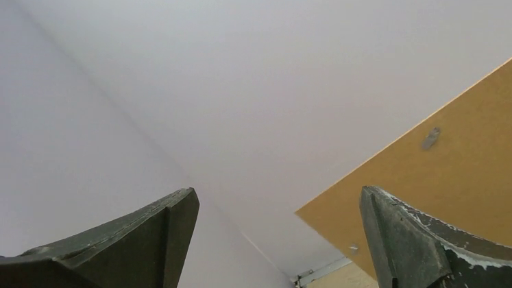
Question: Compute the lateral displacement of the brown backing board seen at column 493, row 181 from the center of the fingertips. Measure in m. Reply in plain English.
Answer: I need to move sideways to line up with the brown backing board seen at column 493, row 181, and the move is 0.196 m right.

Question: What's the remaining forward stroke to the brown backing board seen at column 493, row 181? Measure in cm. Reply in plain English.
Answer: To be level with the brown backing board seen at column 493, row 181, the gripper must still advance 7.8 cm.

